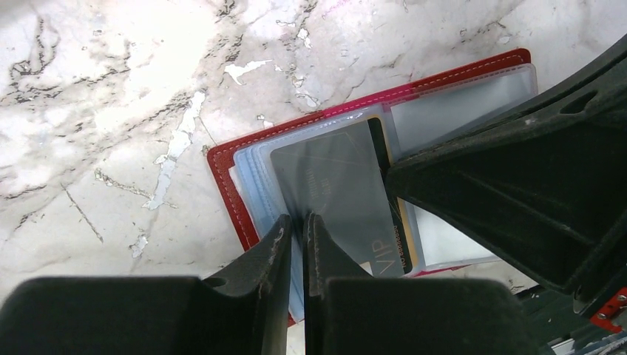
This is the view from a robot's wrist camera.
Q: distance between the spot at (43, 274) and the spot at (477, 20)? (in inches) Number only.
9.5
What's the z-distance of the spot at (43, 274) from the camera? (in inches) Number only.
6.0
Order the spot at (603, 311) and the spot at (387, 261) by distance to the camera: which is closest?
spot at (603, 311)
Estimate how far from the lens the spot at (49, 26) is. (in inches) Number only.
5.0
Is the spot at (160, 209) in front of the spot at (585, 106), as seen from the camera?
no
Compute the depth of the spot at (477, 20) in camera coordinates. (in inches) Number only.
6.1
